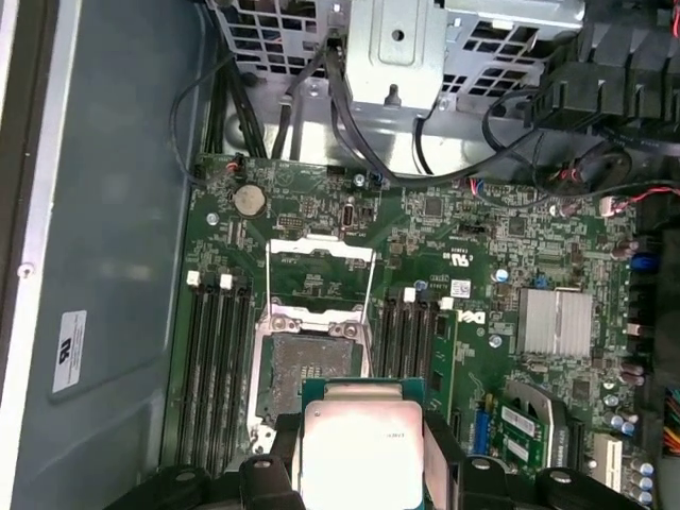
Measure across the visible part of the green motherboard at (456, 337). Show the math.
Actual size: about 29.9 cm
Endpoints: (177, 310), (622, 353)
Size in pixels = sqrt((622 - 177)^2 + (353 - 310)^2) = 447 px
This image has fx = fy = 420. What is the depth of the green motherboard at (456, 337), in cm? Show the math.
Depth = focal length * actual size / size in pixels = 420 * 29.9 / 447 = 28.1 cm
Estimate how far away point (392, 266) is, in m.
0.281
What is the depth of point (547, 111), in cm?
22.2
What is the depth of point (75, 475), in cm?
17.7
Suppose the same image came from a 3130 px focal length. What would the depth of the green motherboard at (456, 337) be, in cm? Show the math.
Depth = focal length * actual size / size in pixels = 3130 * 29.9 / 447 = 209.4 cm
